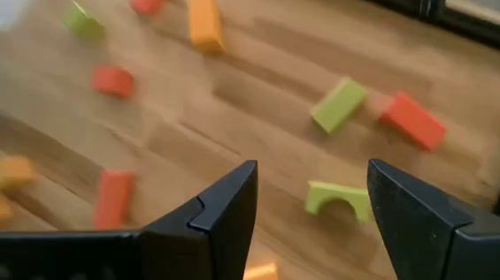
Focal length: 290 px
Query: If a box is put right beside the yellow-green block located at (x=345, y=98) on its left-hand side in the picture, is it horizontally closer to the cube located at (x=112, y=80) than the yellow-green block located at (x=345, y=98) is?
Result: Yes
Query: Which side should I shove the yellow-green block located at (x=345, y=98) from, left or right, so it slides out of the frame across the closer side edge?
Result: Left
